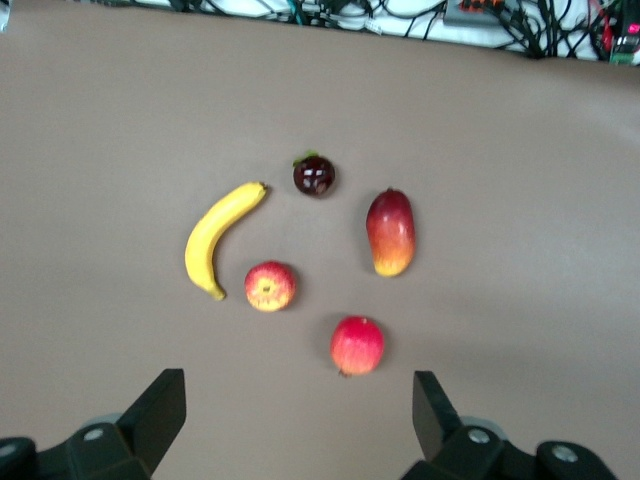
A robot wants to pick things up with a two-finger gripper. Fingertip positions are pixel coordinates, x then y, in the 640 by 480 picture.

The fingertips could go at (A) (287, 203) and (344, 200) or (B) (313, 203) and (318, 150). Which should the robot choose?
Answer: B

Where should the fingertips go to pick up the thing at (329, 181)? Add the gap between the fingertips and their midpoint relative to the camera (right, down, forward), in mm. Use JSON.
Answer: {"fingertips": [[292, 193], [337, 160]], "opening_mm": 82, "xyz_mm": [-12, -101, 580]}

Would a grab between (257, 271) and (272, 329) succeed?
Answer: No

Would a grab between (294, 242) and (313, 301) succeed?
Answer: No

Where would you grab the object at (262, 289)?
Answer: [[261, 256], [284, 313]]

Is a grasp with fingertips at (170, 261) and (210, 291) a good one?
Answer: No

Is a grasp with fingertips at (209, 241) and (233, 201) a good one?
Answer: No

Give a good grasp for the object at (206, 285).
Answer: [[197, 216], [233, 239]]

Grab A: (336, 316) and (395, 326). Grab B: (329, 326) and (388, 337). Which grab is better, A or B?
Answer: B

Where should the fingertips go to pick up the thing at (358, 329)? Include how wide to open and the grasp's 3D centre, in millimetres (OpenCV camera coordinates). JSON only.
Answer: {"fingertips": [[325, 340], [388, 347]], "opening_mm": 90, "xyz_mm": [48, 142, 554]}

